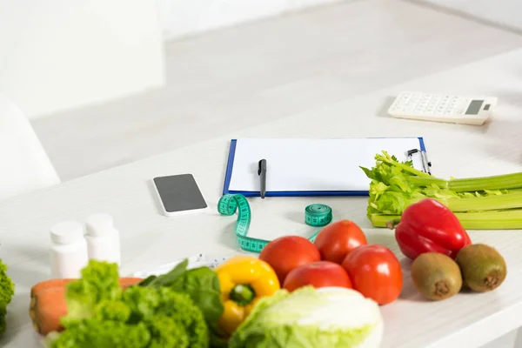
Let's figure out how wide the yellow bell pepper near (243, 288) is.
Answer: 0.2 feet
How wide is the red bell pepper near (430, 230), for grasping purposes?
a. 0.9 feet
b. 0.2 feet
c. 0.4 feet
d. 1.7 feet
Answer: b
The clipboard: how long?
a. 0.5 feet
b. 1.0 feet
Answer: b
